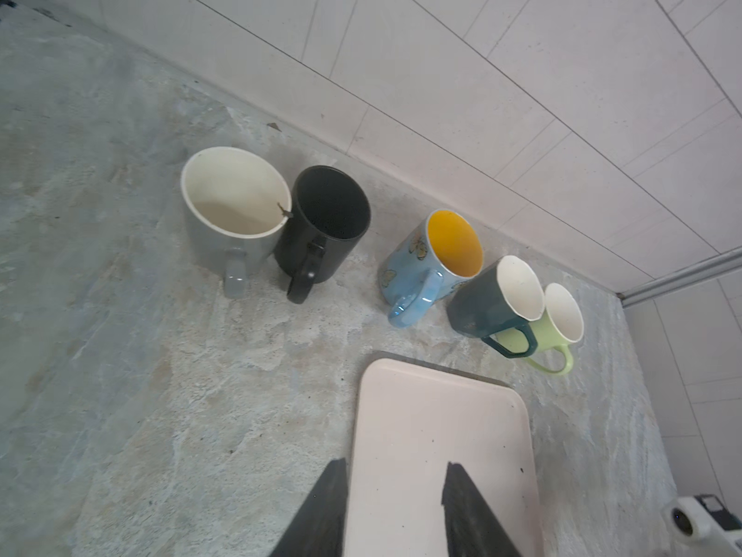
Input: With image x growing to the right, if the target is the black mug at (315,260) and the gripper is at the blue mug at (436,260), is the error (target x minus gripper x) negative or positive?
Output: negative
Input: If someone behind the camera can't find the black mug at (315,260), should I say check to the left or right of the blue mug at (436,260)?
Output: left
